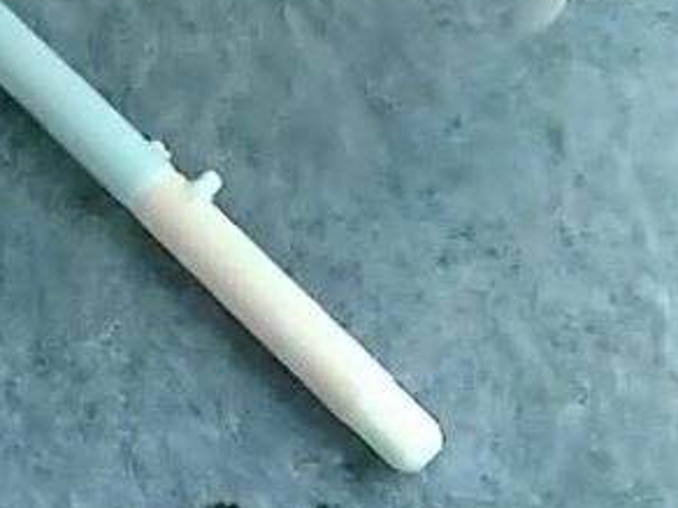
does the camera sit more than 500 millimetres from pixel (402, 205)
(yes/no) Answer: No
How far does pixel (354, 318) lie from the point of view of this shot? Answer: About 201 millimetres
Quick one: depth of pixel (26, 182)? Answer: About 208 millimetres
How far away from the viewer does pixel (135, 198) sit? Answer: About 201 millimetres
What's the depth of pixel (674, 316) in this frame? Answer: About 203 millimetres
What depth would a depth sensor at the camera report for pixel (256, 444)? Answer: About 192 millimetres
